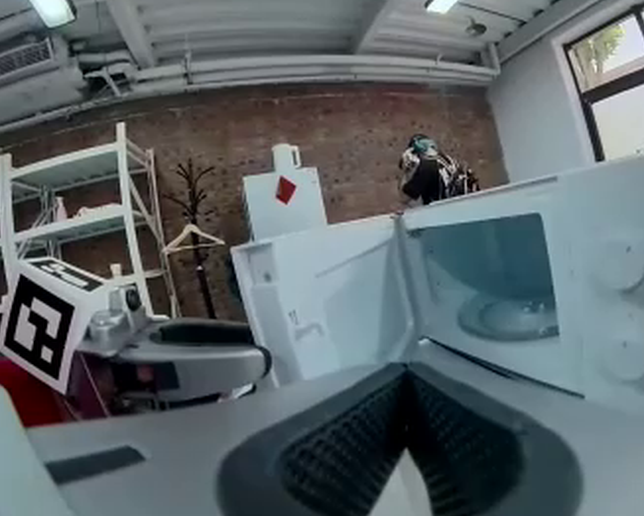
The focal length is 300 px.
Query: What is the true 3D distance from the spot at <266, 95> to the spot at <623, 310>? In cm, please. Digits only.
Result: 299
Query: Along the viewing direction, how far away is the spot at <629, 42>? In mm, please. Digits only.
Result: 1338
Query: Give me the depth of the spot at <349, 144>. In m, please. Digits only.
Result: 2.75
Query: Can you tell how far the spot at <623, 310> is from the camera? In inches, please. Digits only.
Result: 6
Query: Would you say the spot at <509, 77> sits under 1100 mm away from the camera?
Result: no
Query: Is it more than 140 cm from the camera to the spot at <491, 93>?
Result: yes
